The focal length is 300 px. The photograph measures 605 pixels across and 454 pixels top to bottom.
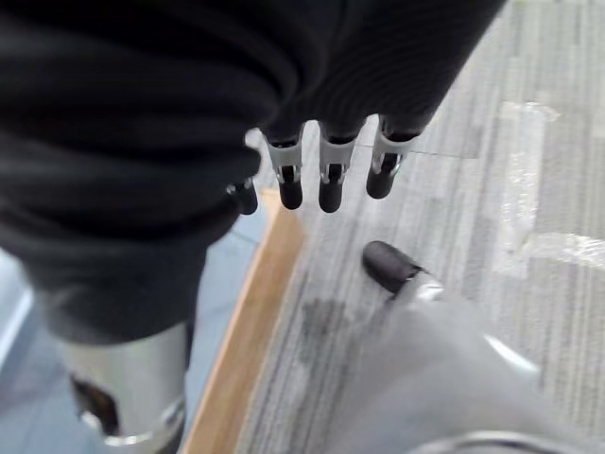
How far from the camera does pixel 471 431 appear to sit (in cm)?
15.0

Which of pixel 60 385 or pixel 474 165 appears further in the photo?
pixel 474 165

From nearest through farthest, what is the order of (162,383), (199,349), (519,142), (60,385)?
(162,383), (60,385), (199,349), (519,142)

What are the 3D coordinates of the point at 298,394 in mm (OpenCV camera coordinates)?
(17, 280, 541)

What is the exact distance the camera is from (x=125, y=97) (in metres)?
0.05

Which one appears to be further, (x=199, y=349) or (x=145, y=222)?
(x=199, y=349)

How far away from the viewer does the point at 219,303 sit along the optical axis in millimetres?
387

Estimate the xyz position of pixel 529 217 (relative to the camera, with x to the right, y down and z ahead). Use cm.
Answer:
(45.2, -4.6, 55.5)

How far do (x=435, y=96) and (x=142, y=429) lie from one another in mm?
156

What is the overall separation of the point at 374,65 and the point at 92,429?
0.502 ft

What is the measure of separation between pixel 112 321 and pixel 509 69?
881mm

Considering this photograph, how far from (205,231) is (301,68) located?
4.3cm

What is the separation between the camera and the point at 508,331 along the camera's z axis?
0.51 metres

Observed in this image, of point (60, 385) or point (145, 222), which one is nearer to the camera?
point (145, 222)

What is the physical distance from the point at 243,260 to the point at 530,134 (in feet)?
2.08

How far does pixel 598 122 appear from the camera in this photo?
1.910 feet

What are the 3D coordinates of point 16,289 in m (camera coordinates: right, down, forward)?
(-0.130, 0.023, 0.140)

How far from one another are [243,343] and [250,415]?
0.15 meters

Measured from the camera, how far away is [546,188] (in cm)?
56.5

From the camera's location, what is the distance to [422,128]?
0.374ft

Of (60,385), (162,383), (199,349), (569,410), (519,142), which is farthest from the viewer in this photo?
(519,142)

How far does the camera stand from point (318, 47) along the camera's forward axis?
62 mm

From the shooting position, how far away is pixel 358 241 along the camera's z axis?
0.61 metres
